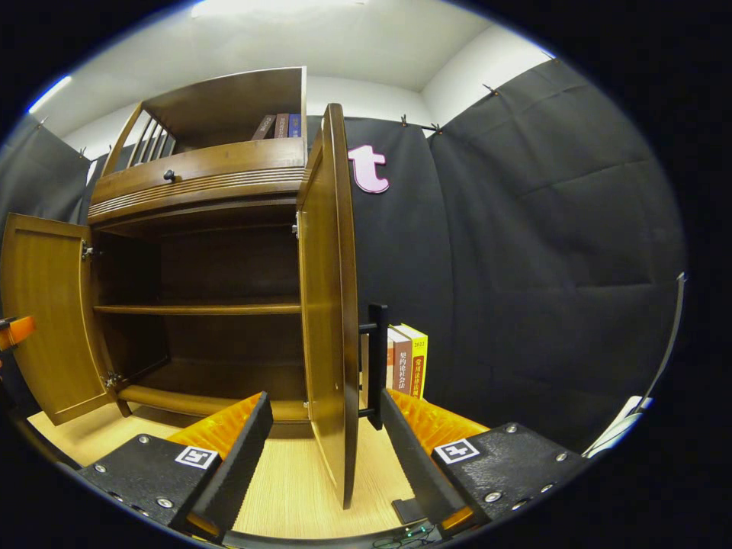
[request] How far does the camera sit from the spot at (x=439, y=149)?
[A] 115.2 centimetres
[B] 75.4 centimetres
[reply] [A]
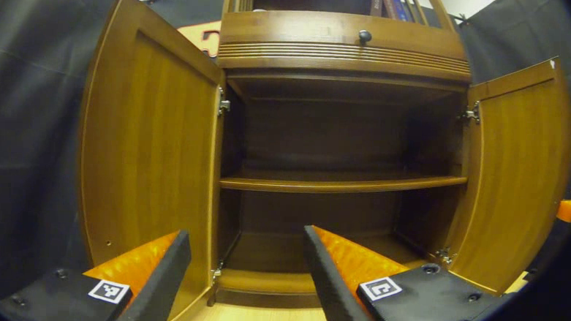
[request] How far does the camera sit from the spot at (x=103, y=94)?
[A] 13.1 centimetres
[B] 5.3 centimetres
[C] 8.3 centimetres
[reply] [A]
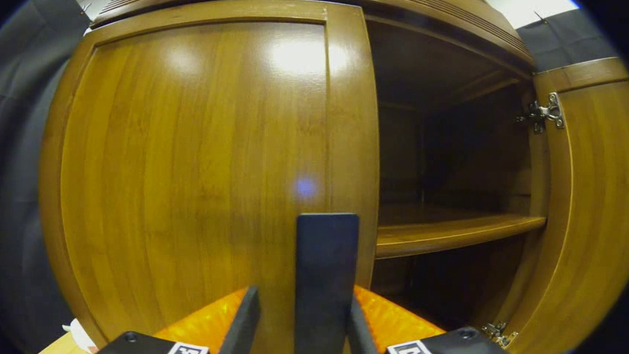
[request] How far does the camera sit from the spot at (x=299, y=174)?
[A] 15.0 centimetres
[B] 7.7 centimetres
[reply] [A]
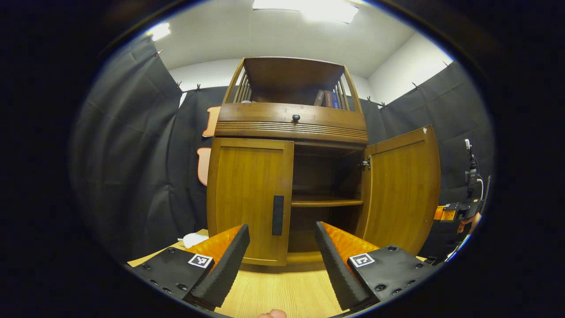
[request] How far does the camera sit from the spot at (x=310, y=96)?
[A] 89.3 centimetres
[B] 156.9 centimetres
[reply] [A]
